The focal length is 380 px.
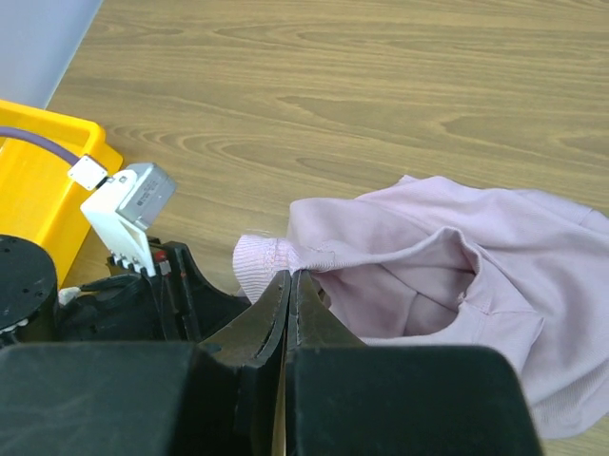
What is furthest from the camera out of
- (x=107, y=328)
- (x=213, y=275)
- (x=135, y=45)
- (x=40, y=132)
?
(x=135, y=45)

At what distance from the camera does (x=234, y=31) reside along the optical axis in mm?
497

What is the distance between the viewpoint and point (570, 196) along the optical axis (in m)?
0.334

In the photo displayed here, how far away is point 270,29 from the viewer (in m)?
0.482

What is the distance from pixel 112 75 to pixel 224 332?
569 millimetres

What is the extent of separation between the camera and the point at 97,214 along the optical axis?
0.233 metres

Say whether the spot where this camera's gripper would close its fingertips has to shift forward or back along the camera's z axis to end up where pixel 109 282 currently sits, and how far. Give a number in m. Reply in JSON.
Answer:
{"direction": "forward", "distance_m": 0.102}

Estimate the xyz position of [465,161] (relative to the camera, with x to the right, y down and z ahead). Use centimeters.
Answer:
(15.6, -6.8, 36.7)

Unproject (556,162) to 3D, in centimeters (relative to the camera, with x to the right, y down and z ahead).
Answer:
(23.3, -6.3, 34.6)

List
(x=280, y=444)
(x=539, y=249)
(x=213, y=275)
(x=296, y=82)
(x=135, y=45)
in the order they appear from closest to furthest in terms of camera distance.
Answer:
(x=280, y=444)
(x=539, y=249)
(x=213, y=275)
(x=296, y=82)
(x=135, y=45)

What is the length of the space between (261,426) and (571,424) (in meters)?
0.320

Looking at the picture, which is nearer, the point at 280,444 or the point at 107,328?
the point at 280,444

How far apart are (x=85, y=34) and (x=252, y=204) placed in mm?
429

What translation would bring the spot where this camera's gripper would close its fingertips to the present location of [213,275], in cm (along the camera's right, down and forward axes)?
(-9.3, 2.8, 24.9)

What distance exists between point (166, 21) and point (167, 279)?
0.449 metres

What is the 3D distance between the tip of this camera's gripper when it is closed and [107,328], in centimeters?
15.3

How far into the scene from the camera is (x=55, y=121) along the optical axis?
435 mm

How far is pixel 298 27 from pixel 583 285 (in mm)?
418

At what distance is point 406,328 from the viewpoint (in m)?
0.326

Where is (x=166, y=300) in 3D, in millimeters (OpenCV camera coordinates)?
(-95, 48, 255)

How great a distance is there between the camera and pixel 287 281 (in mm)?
129

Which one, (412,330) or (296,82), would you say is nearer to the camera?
(412,330)

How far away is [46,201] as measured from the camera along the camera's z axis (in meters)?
0.489

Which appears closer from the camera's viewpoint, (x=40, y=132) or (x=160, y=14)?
(x=40, y=132)

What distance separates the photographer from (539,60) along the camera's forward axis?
38.0 centimetres

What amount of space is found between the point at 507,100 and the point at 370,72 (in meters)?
0.147

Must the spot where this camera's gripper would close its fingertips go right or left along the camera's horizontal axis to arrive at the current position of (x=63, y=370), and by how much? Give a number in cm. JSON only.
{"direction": "left", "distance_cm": 1.6}
